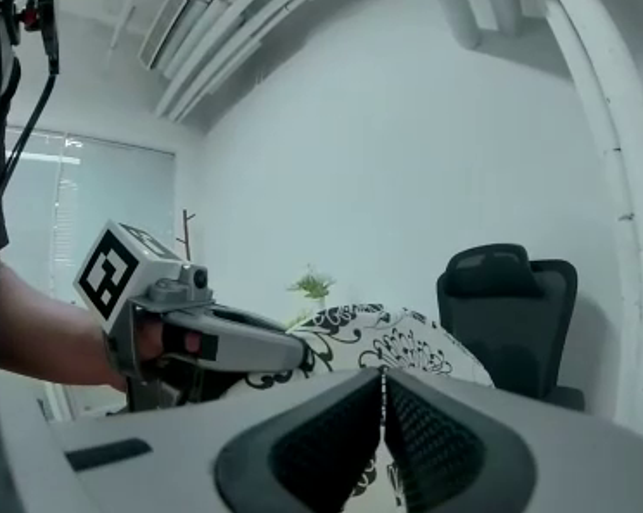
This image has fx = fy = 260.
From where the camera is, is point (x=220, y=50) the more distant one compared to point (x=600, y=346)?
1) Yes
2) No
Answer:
1
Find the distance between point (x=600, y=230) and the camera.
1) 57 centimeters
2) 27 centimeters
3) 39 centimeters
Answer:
1
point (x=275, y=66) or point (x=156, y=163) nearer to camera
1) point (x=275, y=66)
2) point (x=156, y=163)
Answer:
1
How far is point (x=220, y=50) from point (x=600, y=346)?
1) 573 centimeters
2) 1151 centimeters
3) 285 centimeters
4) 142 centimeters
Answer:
3
